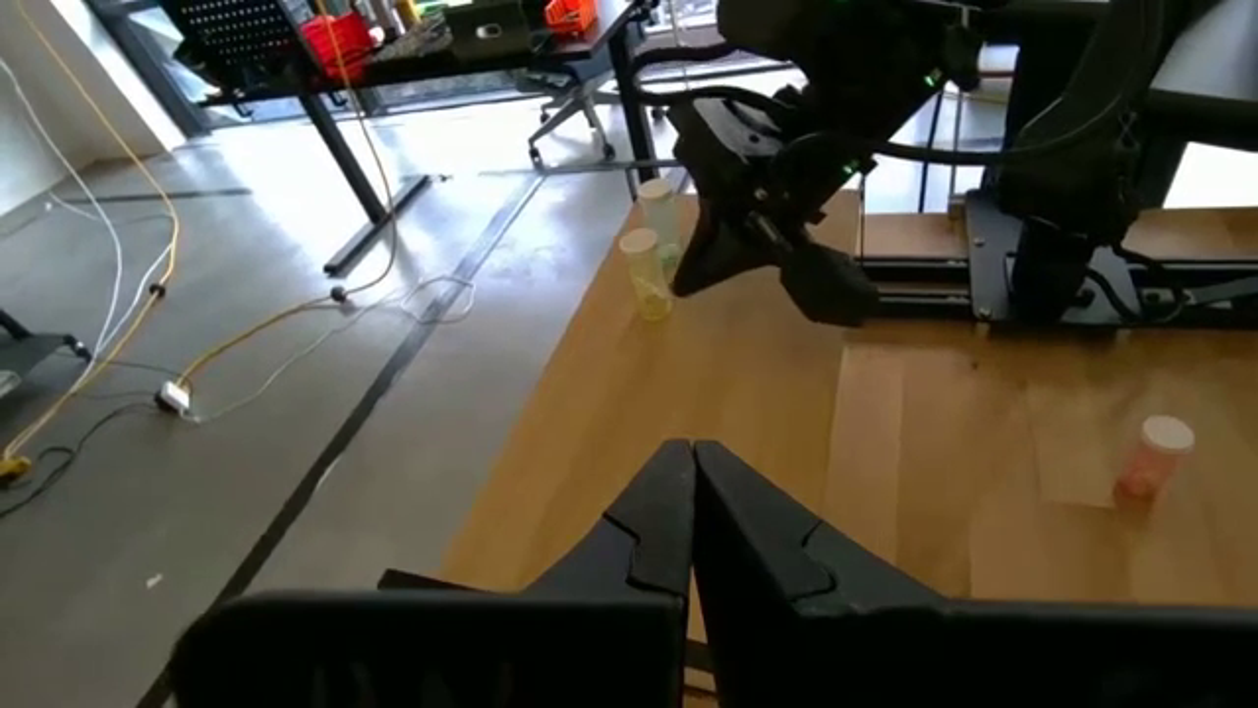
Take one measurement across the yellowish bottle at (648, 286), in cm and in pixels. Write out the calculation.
Physical size ≈ 6.7 cm
Opposite edges: (636, 231), (656, 320)
Size in the image = √((656 − 636)² + (320 − 231)²) = 91 px
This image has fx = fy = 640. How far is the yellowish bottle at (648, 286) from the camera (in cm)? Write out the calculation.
Distance = focal length × physical size ÷ size in the image = 640 × 6.7 ÷ 91 = 47.1 cm
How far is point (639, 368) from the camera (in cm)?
43.5
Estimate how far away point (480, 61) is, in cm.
195.2
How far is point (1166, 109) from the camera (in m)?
0.684
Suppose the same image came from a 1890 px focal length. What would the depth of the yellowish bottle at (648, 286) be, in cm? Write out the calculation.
Distance = focal length × physical size ÷ size in the image = 1890 × 6.7 ÷ 91 = 139.2 cm
